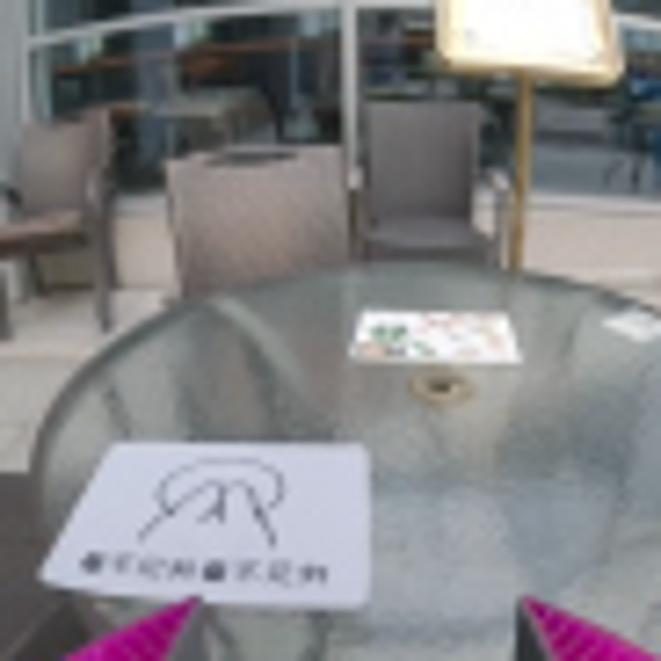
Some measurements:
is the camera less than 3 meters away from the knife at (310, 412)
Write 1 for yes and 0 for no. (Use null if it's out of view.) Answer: null
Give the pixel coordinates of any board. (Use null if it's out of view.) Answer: (526, 25)
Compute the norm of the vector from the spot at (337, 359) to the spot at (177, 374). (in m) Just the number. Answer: 0.20
